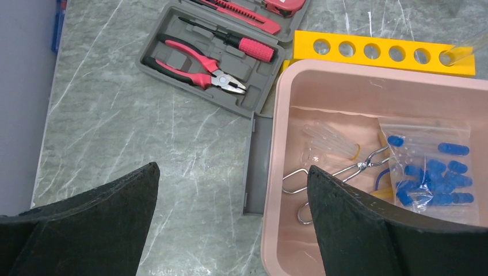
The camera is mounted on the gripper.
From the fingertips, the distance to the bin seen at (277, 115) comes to 0.102 metres.
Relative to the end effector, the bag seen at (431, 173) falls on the right.
